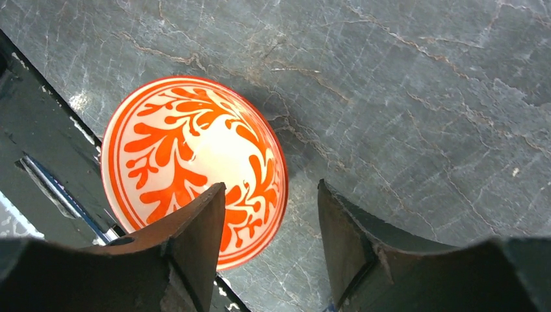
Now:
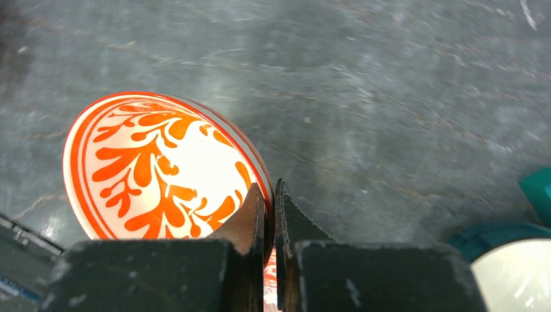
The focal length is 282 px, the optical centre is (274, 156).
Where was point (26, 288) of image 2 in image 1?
[89, 214]
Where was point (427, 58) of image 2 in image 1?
out of view
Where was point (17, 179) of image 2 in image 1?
[117, 94]
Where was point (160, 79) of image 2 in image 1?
[347, 43]
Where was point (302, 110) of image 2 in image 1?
[516, 157]
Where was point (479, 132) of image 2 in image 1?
out of view
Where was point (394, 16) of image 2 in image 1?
out of view
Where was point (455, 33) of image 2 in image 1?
out of view
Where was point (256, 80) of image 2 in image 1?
[477, 96]
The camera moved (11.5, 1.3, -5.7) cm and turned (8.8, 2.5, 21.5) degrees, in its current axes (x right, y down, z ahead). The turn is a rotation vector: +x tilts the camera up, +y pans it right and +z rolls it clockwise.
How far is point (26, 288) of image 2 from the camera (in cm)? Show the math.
In image 1: (89, 214)
Lens distortion: small
Without the rotation = (89, 214) rotated by (-8.8, -2.5, -21.5) degrees = (104, 337)
Disparity in x = 104 - 26 = 78 px
Pixels from centre = 104 - 274 = -170 px
Depth = (focal length × move right - pixels from centre × move ahead) / disparity = (282 × 11.5 - (-170) × (-5.7)) / 78 = (3243 - 969) / 78 = 2274 / 78 = 29.2 cm
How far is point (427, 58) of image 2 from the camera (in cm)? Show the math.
In image 1: out of view, so can't triangulate
Depth by eye ≈ 22.6 cm
